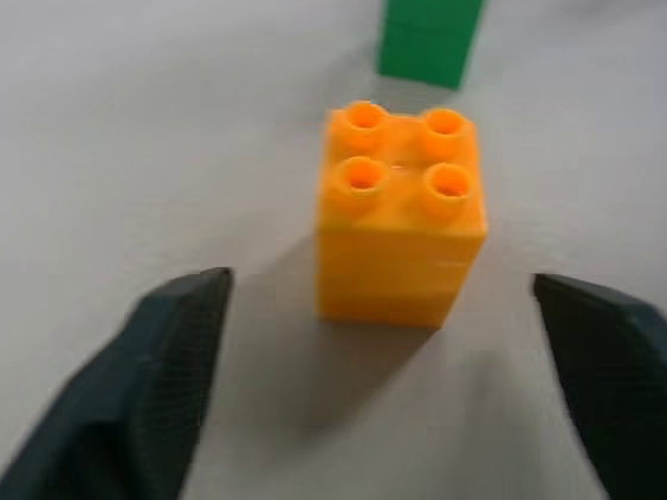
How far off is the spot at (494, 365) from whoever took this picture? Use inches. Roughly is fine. 4
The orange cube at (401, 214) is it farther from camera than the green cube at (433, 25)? no
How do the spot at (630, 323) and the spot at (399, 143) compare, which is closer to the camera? spot at (630, 323)
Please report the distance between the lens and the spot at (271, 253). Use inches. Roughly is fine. 5
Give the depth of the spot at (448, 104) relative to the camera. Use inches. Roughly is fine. 6
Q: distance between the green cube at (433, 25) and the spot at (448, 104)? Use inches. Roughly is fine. 1
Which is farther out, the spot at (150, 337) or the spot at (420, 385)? spot at (420, 385)
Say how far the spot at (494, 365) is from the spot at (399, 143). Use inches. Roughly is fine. 2
